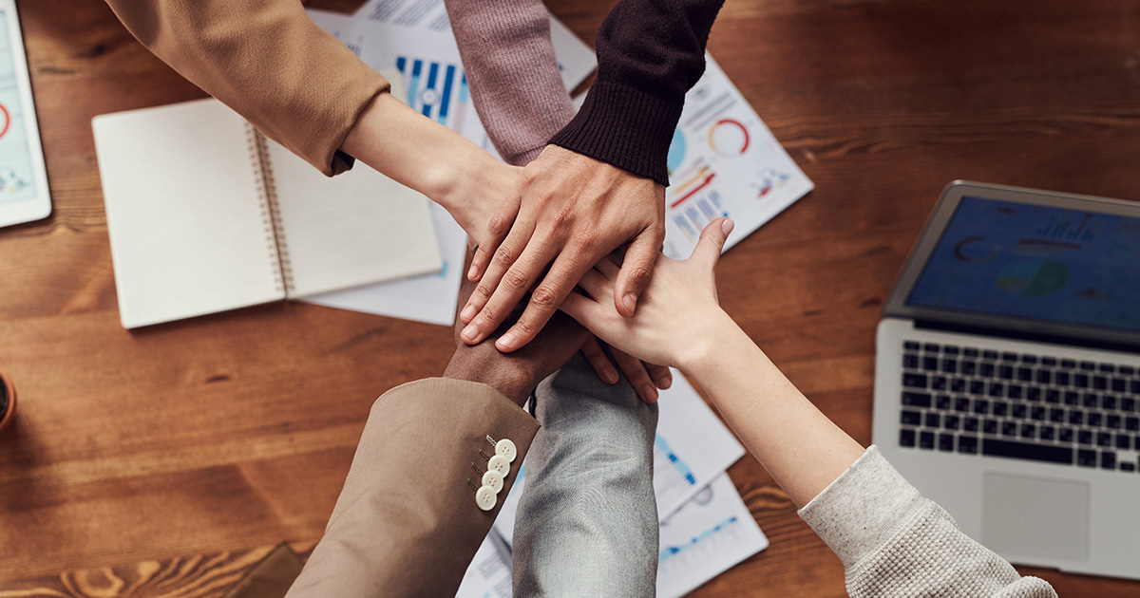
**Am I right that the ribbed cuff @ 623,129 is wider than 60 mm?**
Yes.

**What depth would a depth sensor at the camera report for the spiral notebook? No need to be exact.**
Around 850 mm.

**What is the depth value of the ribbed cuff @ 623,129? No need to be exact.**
Around 700 mm.

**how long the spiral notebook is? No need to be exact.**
Around 303 mm.

